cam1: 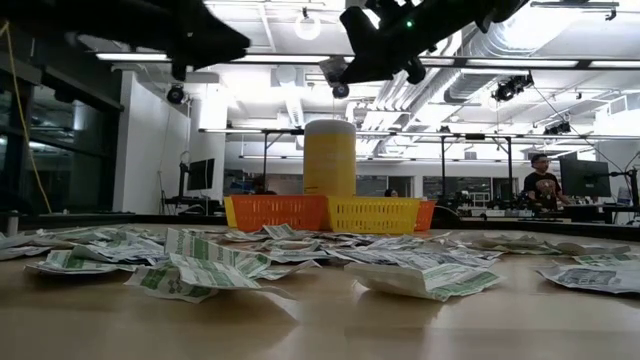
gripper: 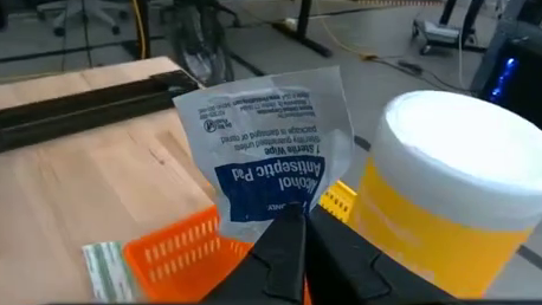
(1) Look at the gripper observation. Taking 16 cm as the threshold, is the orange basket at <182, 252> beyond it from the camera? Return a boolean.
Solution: true
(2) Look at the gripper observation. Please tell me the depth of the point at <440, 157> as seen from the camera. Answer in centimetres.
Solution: 19.7 cm
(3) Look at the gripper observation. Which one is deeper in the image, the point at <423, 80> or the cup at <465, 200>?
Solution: the point at <423, 80>
